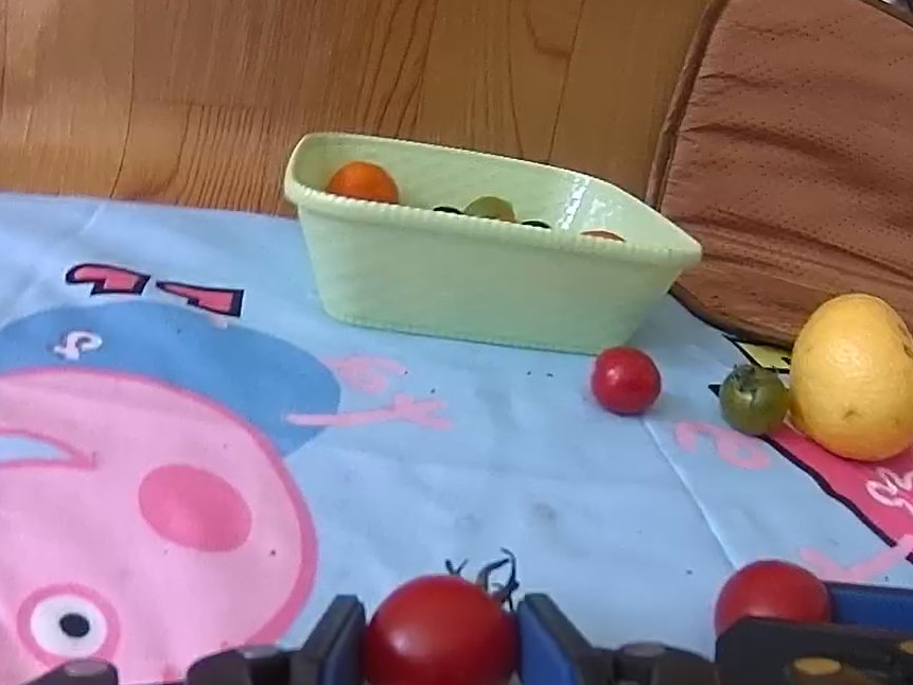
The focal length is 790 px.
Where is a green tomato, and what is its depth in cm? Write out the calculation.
Location: (752, 393)
Endpoints: (745, 434), (761, 368)
Size in pixels = sqrt((761 - 745)^2 + (434 - 368)^2) = 68 px
Physical size: about 2.6 cm
Distance from the camera = focal length * physical size / size in pixels = 790 * 2.6 / 68 = 30.2 cm
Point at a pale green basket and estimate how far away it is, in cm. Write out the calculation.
Location: (417, 268)
Endpoints: (300, 220), (679, 276)
Size in pixels = sqrt((679 - 300)^2 + (276 - 220)^2) = 383 px
Physical size: about 14.9 cm
Distance from the camera = focal length * physical size / size in pixels = 790 * 14.9 / 383 = 30.7 cm
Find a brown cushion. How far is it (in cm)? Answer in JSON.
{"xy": [841, 150], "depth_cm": 47.7}
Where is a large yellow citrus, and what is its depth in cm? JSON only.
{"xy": [858, 374], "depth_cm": 26.1}
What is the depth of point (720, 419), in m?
0.30
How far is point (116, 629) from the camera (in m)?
0.16
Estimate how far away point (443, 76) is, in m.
0.45
